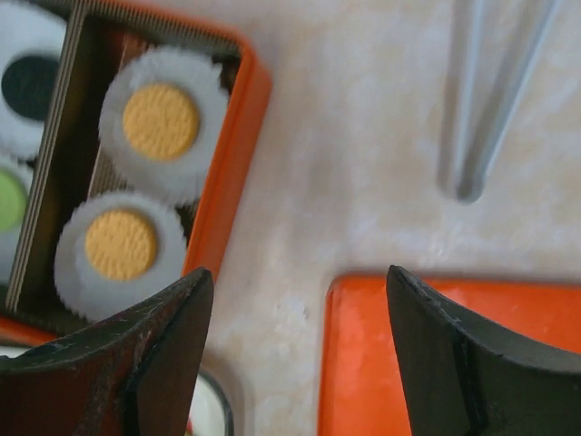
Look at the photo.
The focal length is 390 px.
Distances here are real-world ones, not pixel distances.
So how far is point (376, 152) from point (258, 223)? No need to be exact. Tell me briefly.
About 9 cm apart.
Work out how far point (301, 192) is from the camera's viewpoint. No need to be exact. Tell me briefly.
Roughly 26 cm.
How much distance separates the camera from point (459, 104)? No need to be exact. Tell me briefly.
Roughly 24 cm from the viewpoint.
how far away is point (109, 129) from the camera in this shot
No need to be exact. Tell me briefly.
About 26 cm.
How far from the camera would you say point (130, 61) is? No need to be exact. Answer in a sentence.
It's 26 cm away.
Estimate the true distance between point (109, 129) and point (459, 104). No need to be exact. Answer in a sentence.
My estimate is 23 cm.
Next: depth of point (258, 223) minus depth of point (254, 57). No need to be exact. Tell me briefly.
6 cm more distance.
How much distance separates the camera from point (376, 152)? No need to be exact. Tell me briefly.
Roughly 25 cm from the viewpoint.
